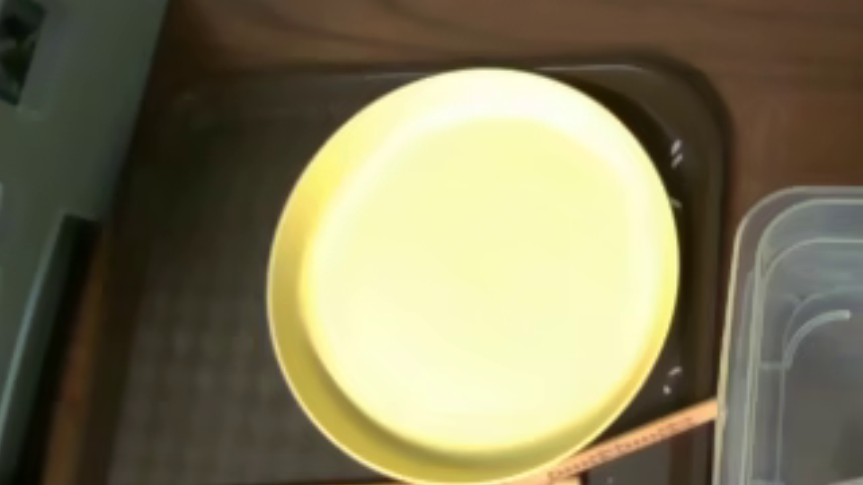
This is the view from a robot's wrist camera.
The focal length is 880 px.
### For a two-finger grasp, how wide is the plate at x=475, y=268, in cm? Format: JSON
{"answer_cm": 18.5}

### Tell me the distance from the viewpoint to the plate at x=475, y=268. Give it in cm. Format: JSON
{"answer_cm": 39.4}

